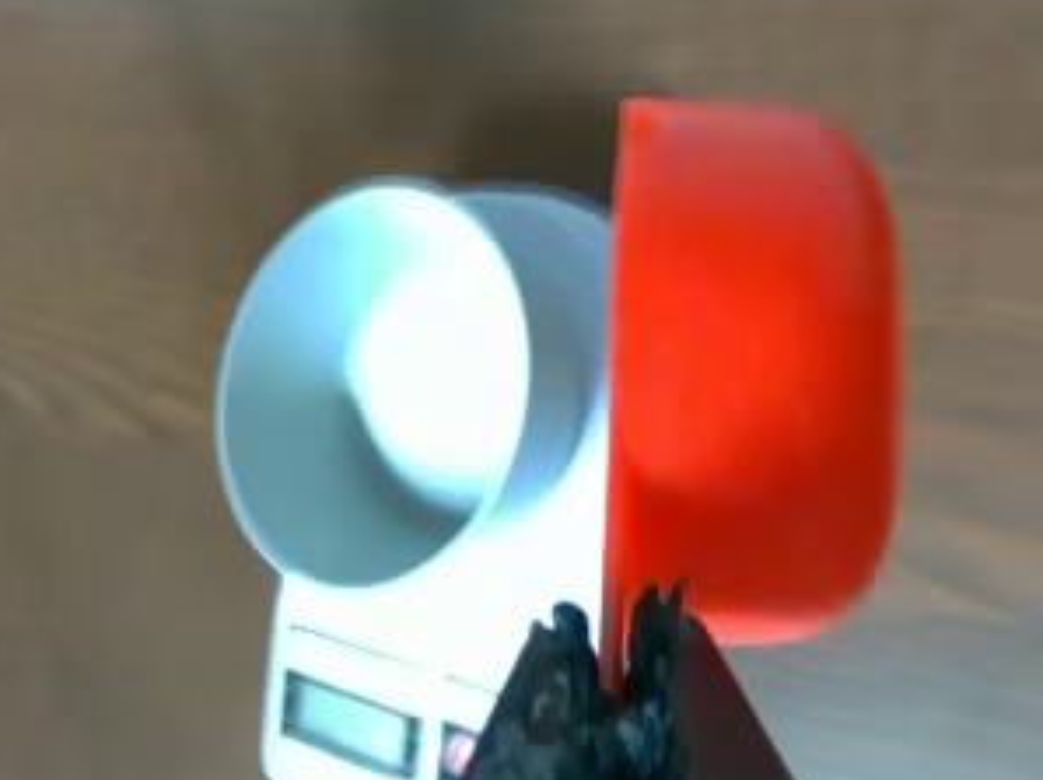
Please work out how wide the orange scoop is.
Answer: My estimate is 0.028 m.
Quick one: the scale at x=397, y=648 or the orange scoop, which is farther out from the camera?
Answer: I'd go with the scale.
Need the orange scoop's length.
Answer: Probably 0.055 m.
